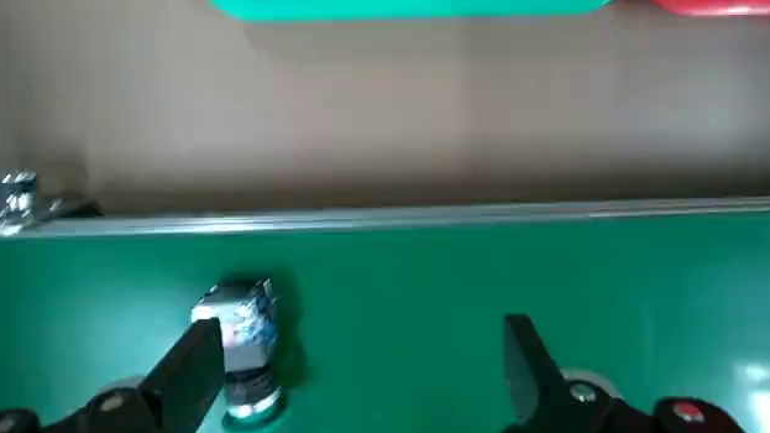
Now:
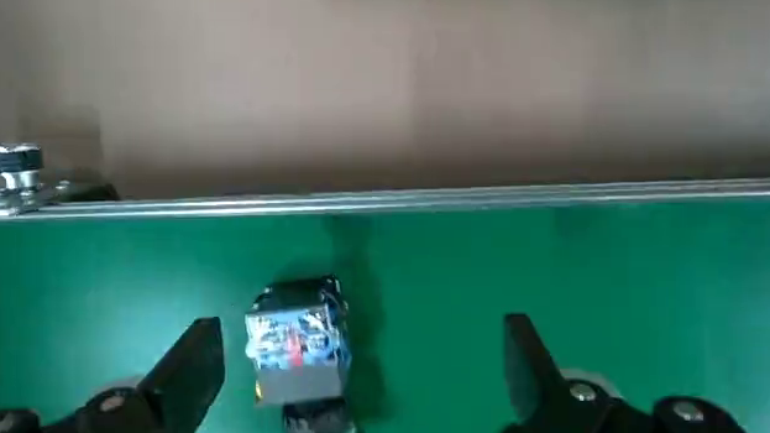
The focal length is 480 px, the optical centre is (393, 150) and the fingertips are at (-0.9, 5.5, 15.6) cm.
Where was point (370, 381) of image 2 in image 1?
[294, 356]
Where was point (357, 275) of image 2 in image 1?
[283, 276]
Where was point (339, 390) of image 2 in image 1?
[263, 362]
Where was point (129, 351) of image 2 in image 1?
[108, 352]
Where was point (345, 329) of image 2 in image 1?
[272, 317]
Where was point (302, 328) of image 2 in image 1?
[234, 317]
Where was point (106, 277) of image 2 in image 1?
[92, 286]
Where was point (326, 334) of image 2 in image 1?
[253, 321]
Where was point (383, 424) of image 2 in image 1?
[305, 389]
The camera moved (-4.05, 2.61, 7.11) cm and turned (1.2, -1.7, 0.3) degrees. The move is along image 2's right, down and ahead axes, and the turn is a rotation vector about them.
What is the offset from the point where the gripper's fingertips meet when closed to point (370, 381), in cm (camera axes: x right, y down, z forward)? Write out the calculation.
Same point in image 1: (294, 356)
Lens distortion: small
Corrected for the turn = (294, 356) rotated by (-1.2, 1.7, -0.3) degrees = (309, 367)
Shift in x = 309 - 370 = -61 px
Pixels from centre = 309 - 393 = -84 px
Depth = (focal length · move right - pixels from centre · move ahead) / shift = (480 · (-4.05) - (-84) · 7.11) / (-61) = (-1944 - (-597.24)) / (-61) = -1346.76 / (-61) = 22.1 cm
Right of the camera = (x - centre x) · depth / focal length = (370 - 393) · 22.1 / 480 = -1.1 cm
Down from the camera = (y - centre y) · depth / focal length = (381 - 150) · 22.1 / 480 = 10.6 cm
Offset = (right, down, depth) - fingertips = (-1.1, 10.6, 22.1) - (-0.9, 5.5, 15.6) = (-0.2, 5.1, 6.5) cm
Between the fingers? no
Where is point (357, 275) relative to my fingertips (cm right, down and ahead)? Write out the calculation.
Same point in image 1: (283, 276)
Lens distortion: small
Corrected for the turn = (283, 276) rotated by (-1.2, 1.7, -0.3) degrees = (298, 287)
Shift in x = 298 - 357 = -59 px
Pixels from centre = 298 - 393 = -95 px
Depth = (focal length · move right - pixels from centre · move ahead) / shift = (480 · (-4.05) - (-95) · 7.11) / (-59) = (-1944 - (-675.45)) / (-59) = -1268.55 / (-59) = 21.5 cm
Right of the camera = (x - centre x) · depth / focal length = (357 - 393) · 21.5 / 480 = -1.6 cm
Down from the camera = (y - centre y) · depth / focal length = (275 - 150) · 21.5 / 480 = 5.6 cm
Offset = (right, down, depth) - fingertips = (-1.6, 5.6, 21.5) - (-0.9, 5.5, 15.6) = (-0.7, 0.1, 5.9) cm
Between the fingers? no
